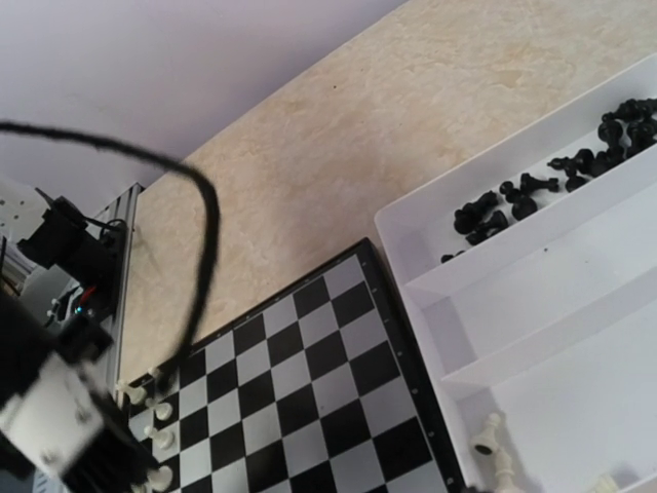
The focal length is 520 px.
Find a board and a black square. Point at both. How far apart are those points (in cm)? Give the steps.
Board: at (306, 395), depth ≈ 36.3 cm
Black square: at (402, 451), depth ≈ 29.6 cm
Gap across the image ≈ 6.1 cm
Depth gap = 36.3 - 29.6 = 6.7 cm
Straight-line distance = sqrt(gap across the image^2 + depth gap^2) = sqrt(6.1^2 + 6.7^2) = 9.1 cm
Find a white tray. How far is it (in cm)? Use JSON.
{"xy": [537, 303], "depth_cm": 32.5}
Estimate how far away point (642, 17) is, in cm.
44.1
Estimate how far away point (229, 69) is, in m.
0.793
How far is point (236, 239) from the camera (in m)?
0.579
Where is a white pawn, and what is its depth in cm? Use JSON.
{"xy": [485, 442], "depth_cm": 27.7}
